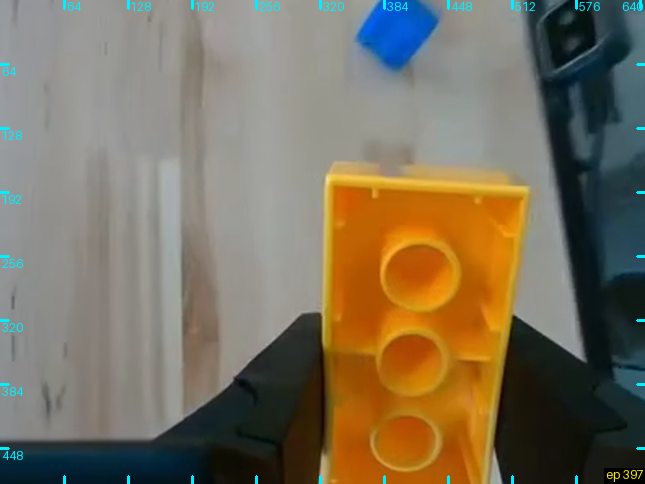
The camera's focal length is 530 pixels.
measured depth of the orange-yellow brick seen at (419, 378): 0.093 m.
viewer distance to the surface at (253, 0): 0.280 m.
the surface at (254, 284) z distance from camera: 0.245 m.
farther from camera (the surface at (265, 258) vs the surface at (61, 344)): The surface at (265, 258).
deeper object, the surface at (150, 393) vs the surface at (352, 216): The surface at (150, 393).
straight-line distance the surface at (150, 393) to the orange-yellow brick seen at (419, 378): 0.159 m.
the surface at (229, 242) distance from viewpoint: 0.245 m.
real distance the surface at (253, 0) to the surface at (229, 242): 0.131 m.
